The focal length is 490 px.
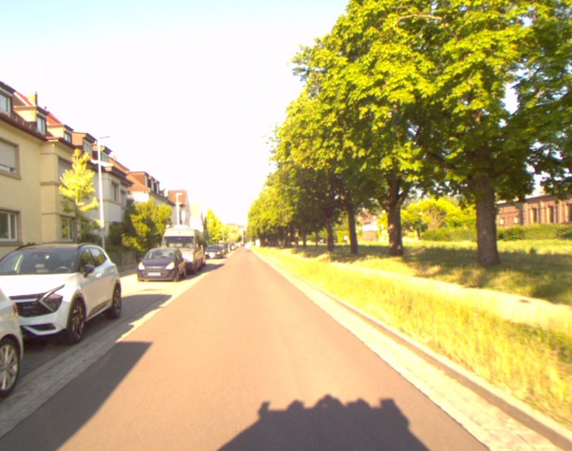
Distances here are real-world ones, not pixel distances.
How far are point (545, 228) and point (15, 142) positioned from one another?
180 ft

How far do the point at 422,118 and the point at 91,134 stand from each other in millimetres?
23864

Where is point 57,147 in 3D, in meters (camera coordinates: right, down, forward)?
(-11.75, -3.96, 24.22)

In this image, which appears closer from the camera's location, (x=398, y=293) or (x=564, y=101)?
(x=398, y=293)

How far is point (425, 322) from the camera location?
801 cm

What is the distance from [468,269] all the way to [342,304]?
18.4 ft

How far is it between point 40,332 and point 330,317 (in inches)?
207

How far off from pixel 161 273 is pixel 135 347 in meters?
12.4

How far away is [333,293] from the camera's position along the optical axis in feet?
43.8

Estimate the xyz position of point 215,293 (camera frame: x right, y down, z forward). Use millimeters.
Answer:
(-2431, 2263, 16125)

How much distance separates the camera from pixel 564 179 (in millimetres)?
19347

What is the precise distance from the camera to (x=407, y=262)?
68.9 feet

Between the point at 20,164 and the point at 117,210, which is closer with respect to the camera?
the point at 20,164

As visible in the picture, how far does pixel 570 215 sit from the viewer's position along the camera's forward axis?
7389 cm

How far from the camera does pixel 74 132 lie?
33.1m

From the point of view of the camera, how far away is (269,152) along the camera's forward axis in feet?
123

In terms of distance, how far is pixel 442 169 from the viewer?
1754 cm

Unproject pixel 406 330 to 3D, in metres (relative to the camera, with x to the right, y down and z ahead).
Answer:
(1.77, 1.61, 7.56)

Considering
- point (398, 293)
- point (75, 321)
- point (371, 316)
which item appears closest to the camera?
point (75, 321)

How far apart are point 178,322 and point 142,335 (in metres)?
1.38

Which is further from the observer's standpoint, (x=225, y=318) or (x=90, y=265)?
(x=225, y=318)

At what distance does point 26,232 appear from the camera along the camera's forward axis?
21800 millimetres

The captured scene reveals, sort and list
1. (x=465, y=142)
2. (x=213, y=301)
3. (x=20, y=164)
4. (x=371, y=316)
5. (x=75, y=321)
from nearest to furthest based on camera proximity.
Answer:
1. (x=75, y=321)
2. (x=371, y=316)
3. (x=213, y=301)
4. (x=465, y=142)
5. (x=20, y=164)
